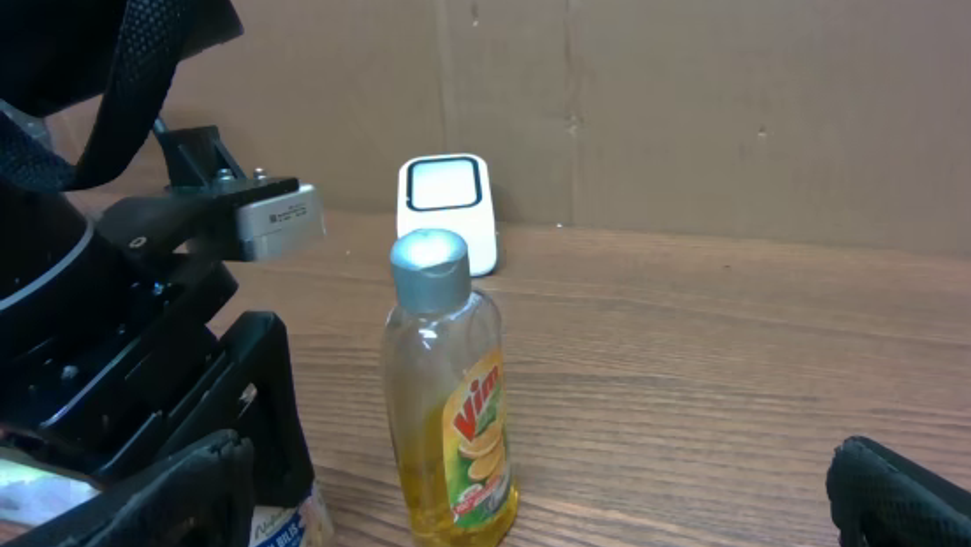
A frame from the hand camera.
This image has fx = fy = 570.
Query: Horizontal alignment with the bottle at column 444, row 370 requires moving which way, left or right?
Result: left
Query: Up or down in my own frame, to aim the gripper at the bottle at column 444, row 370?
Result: down
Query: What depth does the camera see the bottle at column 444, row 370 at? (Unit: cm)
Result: 23.4 cm
